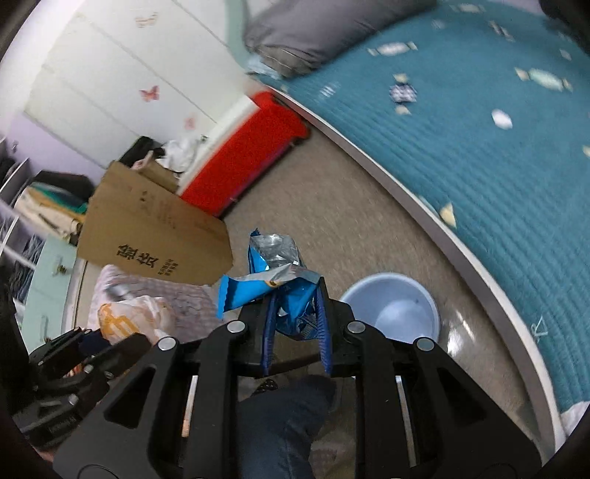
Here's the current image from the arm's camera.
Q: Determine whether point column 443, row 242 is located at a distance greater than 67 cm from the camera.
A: no
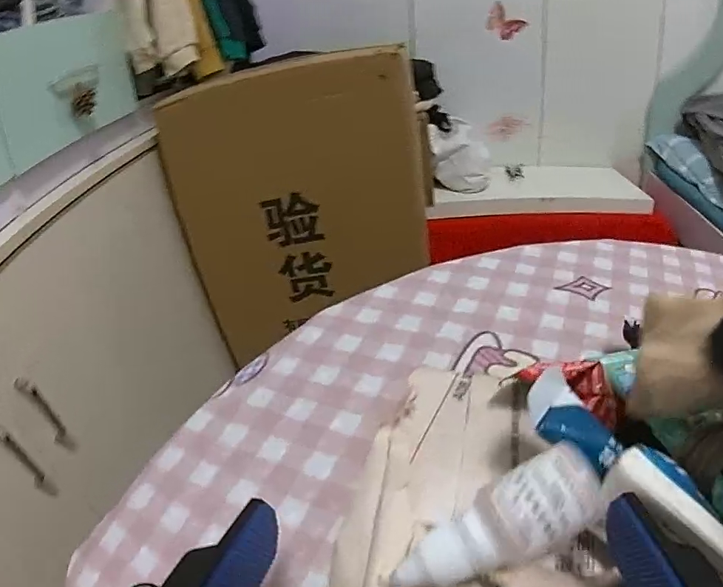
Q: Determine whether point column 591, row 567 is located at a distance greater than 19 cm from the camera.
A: no
